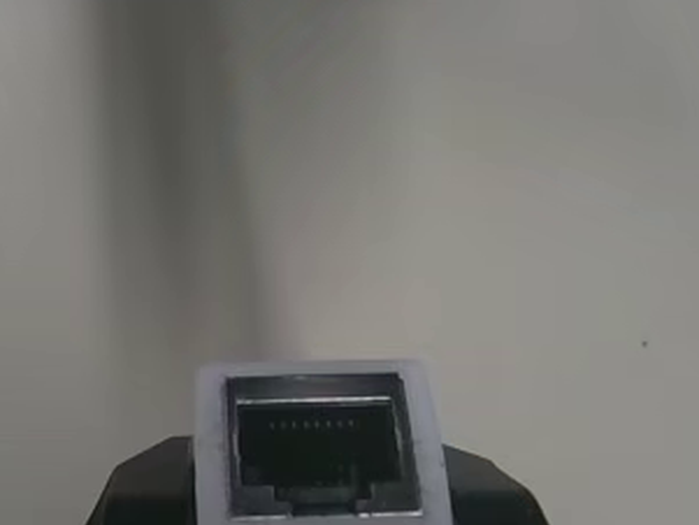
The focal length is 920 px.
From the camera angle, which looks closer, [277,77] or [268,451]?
[268,451]

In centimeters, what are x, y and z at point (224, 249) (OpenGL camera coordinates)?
(-1.7, 0.2, -12.7)

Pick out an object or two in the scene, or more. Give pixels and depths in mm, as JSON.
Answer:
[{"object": "white coupler", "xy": [316, 509], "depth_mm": 72}]

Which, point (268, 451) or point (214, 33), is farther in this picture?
point (214, 33)

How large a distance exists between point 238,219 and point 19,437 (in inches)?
1.72

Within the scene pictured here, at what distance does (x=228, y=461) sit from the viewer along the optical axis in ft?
0.242

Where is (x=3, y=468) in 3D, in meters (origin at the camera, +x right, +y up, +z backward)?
(-0.041, -0.024, -0.104)

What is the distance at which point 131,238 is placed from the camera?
12.7cm

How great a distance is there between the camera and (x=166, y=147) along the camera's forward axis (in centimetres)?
13.7

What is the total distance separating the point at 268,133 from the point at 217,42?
0.021 meters

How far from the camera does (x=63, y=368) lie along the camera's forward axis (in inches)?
4.47

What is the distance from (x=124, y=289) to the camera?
122mm

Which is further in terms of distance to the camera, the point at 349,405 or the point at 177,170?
the point at 177,170

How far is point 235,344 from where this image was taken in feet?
0.388

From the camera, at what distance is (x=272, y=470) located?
0.074 meters

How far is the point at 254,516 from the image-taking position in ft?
0.232

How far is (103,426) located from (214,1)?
79mm
